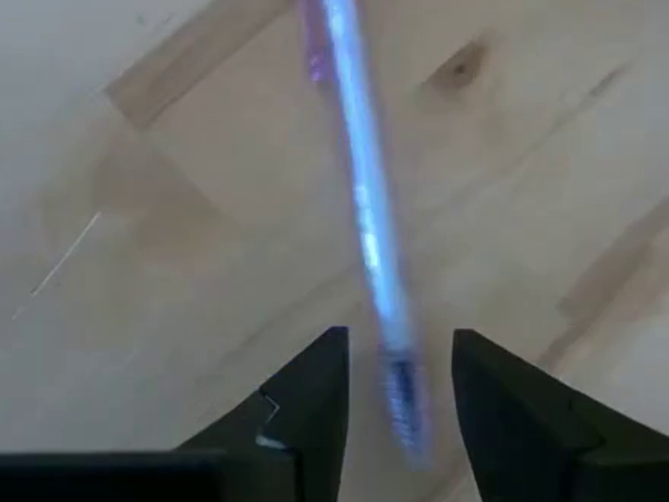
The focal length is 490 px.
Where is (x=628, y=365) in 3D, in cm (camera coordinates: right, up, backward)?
(7.8, -3.0, -12.6)

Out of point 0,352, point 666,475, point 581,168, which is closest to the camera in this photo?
point 666,475

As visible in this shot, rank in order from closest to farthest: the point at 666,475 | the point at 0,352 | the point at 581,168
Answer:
1. the point at 666,475
2. the point at 0,352
3. the point at 581,168

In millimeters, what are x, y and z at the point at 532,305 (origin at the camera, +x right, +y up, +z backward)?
(50, -14, -121)

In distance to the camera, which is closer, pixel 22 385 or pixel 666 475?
pixel 666 475

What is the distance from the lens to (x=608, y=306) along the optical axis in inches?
4.92

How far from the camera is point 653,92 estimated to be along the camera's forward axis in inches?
5.03

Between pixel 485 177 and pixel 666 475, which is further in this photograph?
pixel 485 177

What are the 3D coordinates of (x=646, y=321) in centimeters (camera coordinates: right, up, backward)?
(8.4, -1.9, -12.7)

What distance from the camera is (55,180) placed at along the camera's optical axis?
105mm

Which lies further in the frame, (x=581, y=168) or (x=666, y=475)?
(x=581, y=168)

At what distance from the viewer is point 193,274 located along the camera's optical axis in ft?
0.358

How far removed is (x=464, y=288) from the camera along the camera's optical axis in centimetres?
11.9

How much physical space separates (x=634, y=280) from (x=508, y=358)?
63 millimetres

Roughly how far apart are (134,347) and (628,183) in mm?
128

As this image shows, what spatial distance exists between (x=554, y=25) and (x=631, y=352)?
8.7 centimetres

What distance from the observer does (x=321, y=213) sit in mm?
113

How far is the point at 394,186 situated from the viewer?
0.116 m

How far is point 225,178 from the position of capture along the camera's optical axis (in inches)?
4.34

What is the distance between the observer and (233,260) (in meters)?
0.110

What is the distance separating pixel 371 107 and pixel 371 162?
1.3cm

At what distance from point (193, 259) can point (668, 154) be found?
12.5 centimetres
